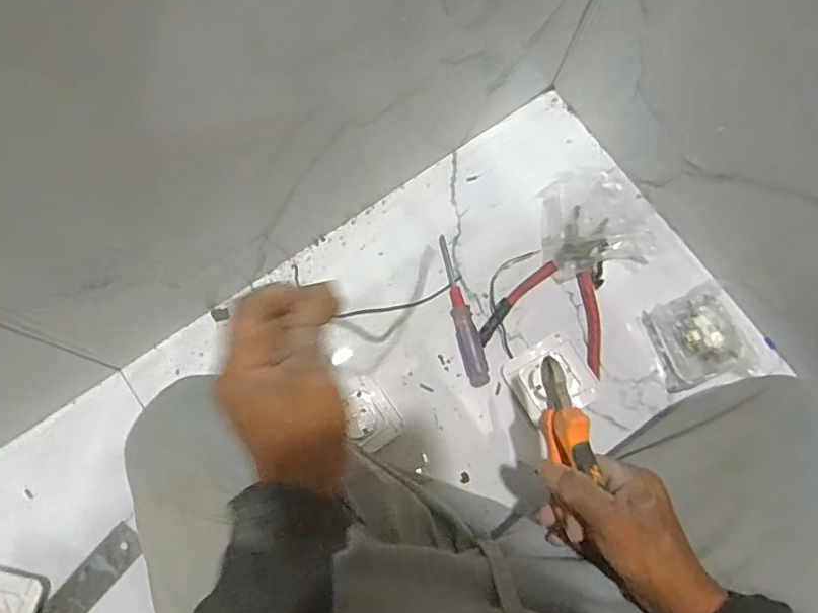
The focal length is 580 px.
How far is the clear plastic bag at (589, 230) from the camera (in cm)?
63.4
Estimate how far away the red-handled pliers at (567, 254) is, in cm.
62.3
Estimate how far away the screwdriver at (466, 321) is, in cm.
62.3
